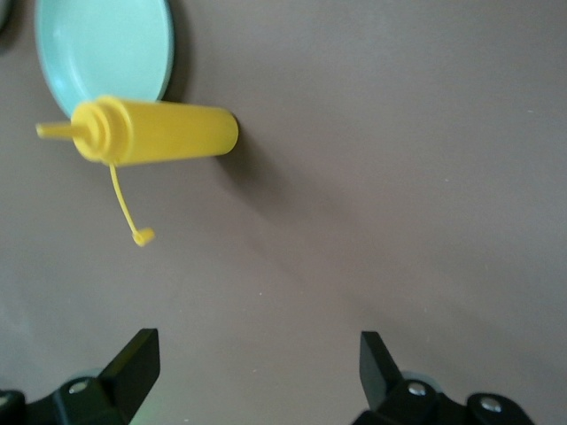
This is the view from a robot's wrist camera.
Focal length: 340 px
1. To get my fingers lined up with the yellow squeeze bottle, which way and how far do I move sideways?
9.8 cm to the left.
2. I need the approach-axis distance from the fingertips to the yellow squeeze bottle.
6.9 cm.
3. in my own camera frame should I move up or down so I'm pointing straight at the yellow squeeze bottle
Up.
